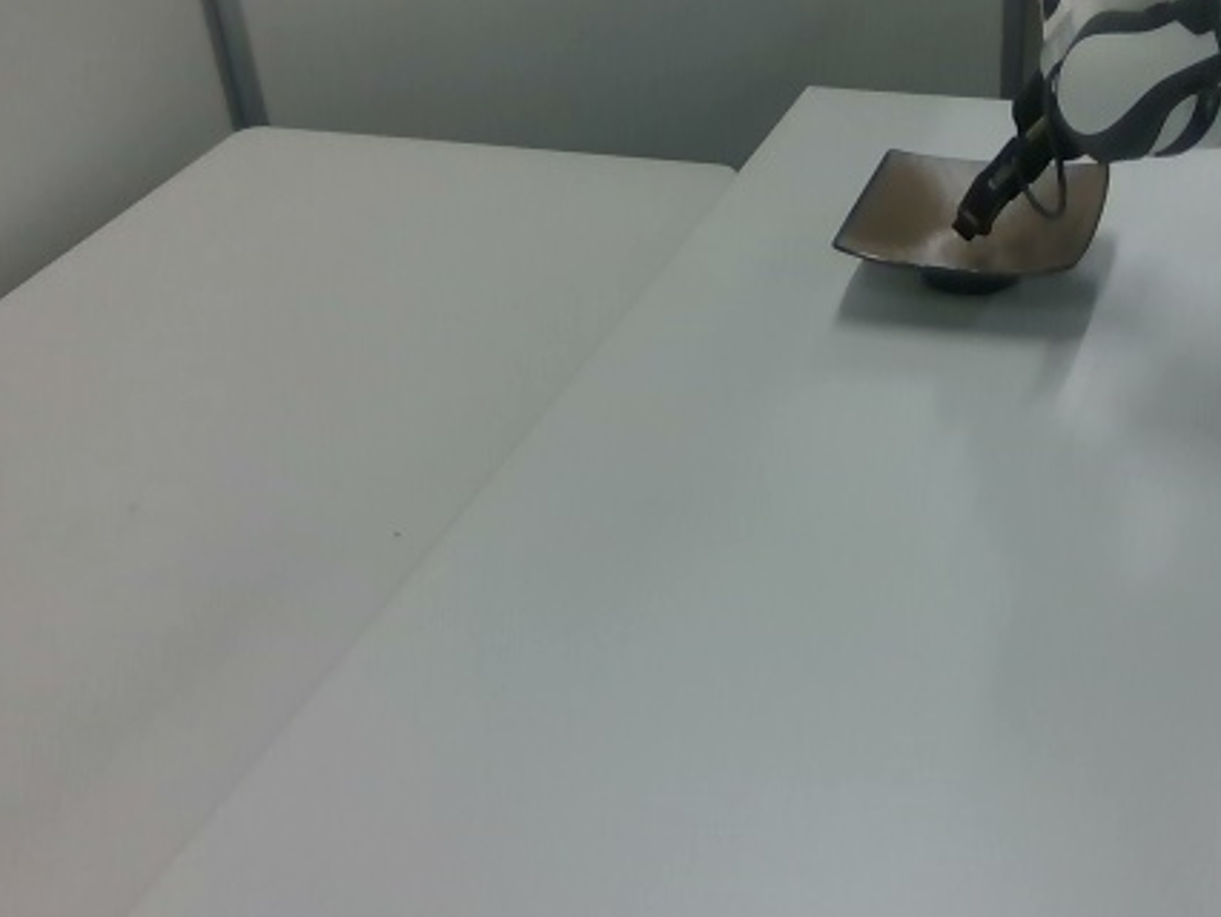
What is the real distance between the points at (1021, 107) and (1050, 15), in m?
0.07
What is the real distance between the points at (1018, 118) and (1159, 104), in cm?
23.7
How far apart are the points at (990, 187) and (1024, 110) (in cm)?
6.6
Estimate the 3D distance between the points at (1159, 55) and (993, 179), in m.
0.26
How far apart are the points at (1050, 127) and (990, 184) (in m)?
0.07
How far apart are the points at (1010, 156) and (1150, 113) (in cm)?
24.4
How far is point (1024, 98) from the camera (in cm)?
139.9
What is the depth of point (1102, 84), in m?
1.20
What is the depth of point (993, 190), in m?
1.42
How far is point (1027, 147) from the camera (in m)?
1.41
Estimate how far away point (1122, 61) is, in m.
1.19
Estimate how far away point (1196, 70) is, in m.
1.15
